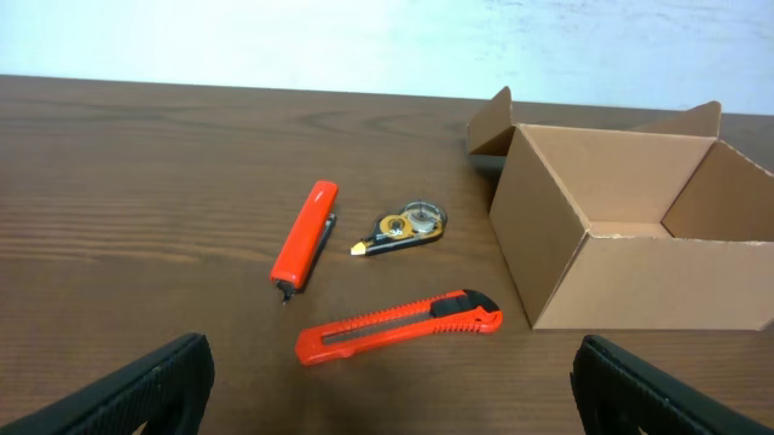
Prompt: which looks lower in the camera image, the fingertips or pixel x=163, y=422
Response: Pixel x=163, y=422

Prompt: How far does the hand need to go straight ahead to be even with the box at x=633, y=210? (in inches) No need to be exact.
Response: Approx. 11 inches

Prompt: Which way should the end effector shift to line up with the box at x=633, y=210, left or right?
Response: Right

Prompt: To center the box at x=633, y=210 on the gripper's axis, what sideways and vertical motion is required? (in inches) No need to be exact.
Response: Right 10 inches; down 4 inches

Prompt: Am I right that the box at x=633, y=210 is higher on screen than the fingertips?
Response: Yes

